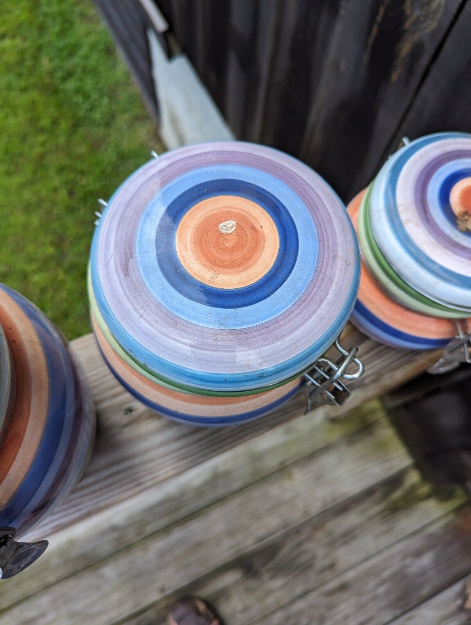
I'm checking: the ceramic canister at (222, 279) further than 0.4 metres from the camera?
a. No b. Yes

a.

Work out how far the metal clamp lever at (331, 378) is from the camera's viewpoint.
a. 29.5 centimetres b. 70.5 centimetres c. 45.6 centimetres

a.

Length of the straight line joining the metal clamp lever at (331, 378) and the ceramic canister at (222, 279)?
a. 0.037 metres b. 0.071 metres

b.

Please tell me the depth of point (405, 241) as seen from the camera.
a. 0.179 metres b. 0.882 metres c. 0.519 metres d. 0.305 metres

d.

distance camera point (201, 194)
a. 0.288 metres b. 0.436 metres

a.

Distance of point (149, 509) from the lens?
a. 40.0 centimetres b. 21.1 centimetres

a.

